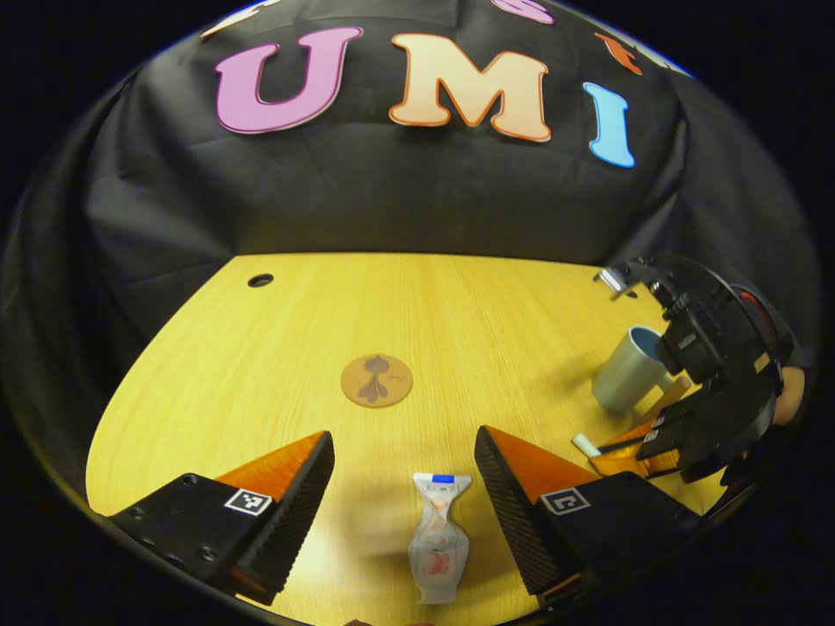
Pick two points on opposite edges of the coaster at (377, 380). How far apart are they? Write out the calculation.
Physical size ~ 8.3 cm
Edges: (341, 381), (412, 381)
Apparent size = 412 - 341 = 71 px
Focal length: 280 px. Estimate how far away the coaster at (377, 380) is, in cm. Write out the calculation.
Depth = focal length * physical size / apparent size = 280 * 8.3 / 71 = 32.7 cm
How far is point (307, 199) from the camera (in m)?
0.502
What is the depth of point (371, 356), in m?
0.344
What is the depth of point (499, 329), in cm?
41.0
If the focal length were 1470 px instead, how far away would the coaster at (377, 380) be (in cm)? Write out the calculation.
Depth = focal length * physical size / apparent size = 1470 * 8.3 / 71 = 171.8 cm
